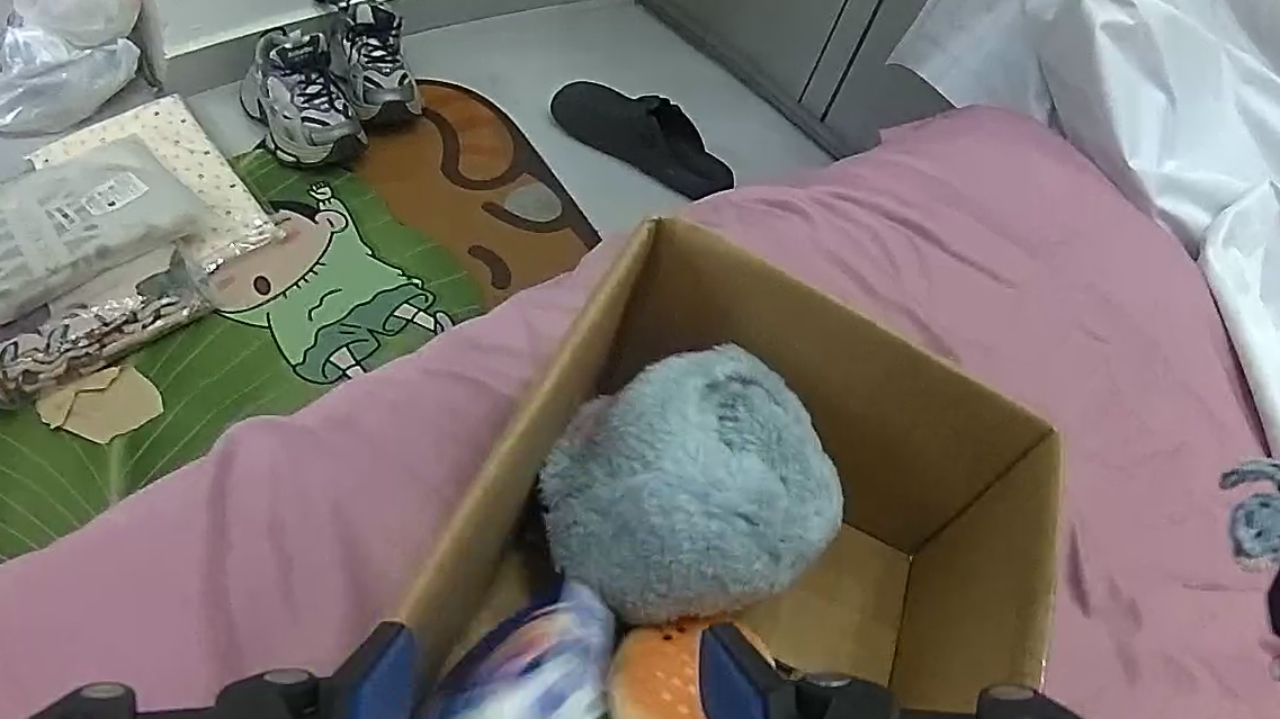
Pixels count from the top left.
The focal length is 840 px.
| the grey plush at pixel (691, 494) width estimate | 9 cm |
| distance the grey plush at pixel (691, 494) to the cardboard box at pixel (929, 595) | 12 cm |
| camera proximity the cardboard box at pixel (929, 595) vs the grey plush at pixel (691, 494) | The grey plush |
